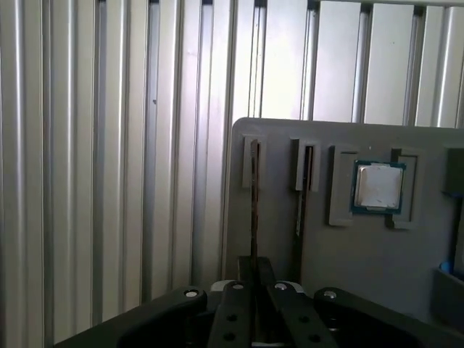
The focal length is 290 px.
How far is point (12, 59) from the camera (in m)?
0.215
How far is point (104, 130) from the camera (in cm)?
21.8
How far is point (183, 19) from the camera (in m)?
0.212
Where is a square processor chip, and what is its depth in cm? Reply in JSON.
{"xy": [378, 183], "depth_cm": 20.0}
